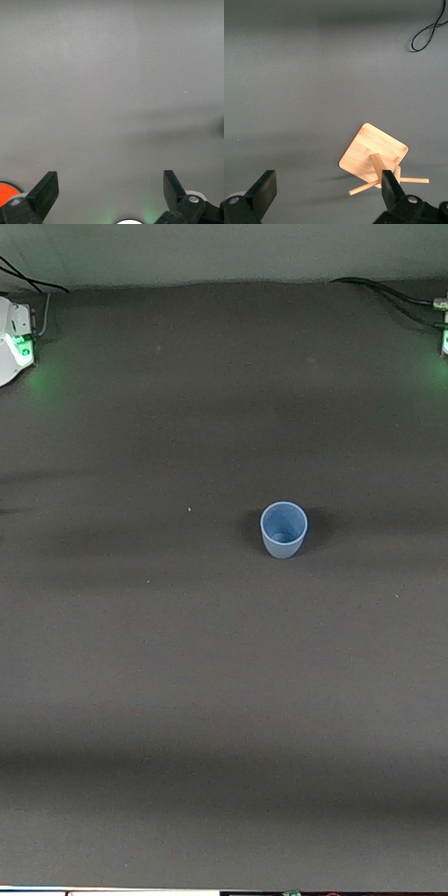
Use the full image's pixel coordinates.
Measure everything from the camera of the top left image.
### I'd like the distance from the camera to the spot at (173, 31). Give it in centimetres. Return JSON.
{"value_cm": 51.4}

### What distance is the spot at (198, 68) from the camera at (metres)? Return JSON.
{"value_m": 0.535}

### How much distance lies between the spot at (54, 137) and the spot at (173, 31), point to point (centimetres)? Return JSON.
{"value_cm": 49.5}

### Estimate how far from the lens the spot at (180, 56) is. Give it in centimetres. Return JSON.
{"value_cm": 52.9}

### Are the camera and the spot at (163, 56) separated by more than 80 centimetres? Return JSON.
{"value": false}

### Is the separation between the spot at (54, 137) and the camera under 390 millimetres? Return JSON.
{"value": false}

